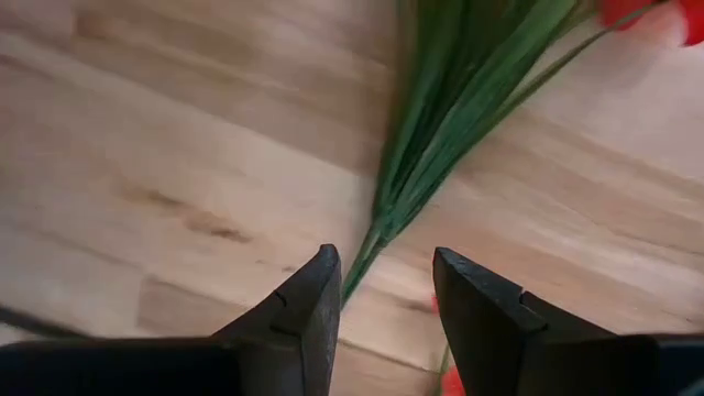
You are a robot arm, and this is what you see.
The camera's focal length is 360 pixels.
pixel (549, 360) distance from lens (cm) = 5.2
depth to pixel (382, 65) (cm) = 13.8
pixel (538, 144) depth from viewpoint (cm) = 14.6
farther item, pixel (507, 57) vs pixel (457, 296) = pixel (507, 57)
